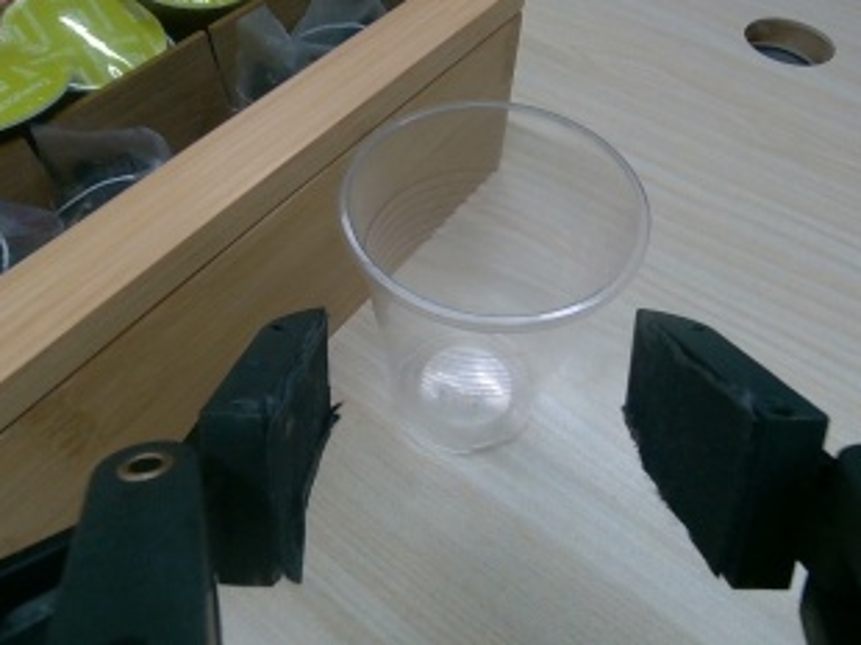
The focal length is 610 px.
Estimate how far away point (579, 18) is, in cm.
35.9
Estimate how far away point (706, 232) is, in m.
0.261
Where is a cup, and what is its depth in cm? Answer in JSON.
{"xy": [495, 207], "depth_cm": 18.3}
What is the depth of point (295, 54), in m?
0.199
